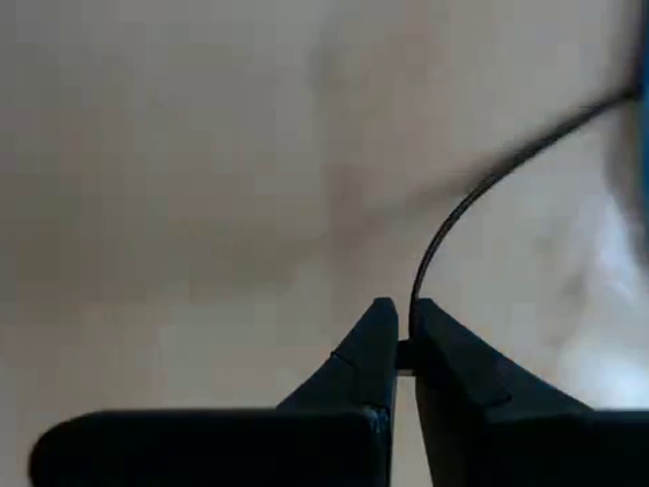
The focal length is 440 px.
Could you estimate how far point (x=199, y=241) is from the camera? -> 10.7 cm.
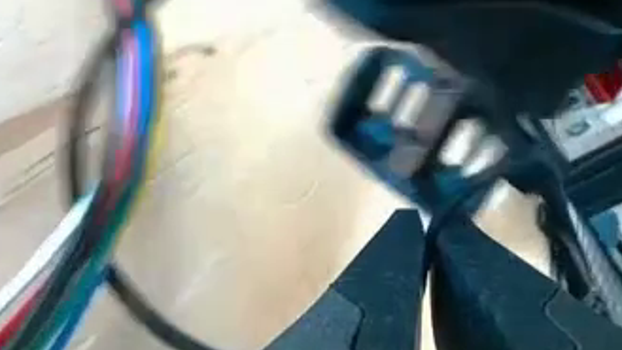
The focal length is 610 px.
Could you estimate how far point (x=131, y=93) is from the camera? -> 18.1 cm.
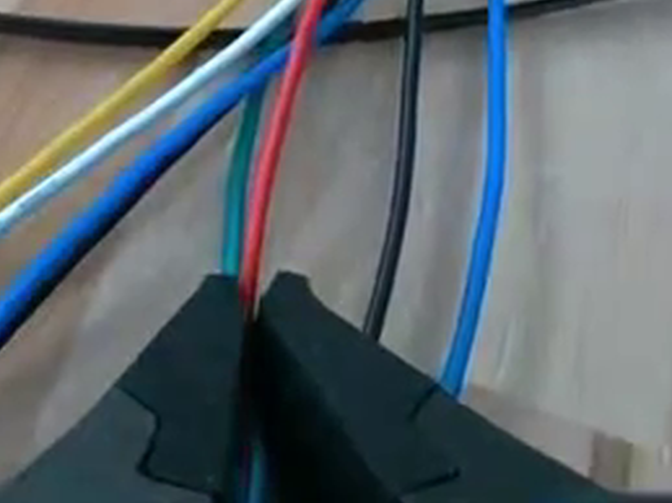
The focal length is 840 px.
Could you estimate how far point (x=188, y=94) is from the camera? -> 11.5 cm.
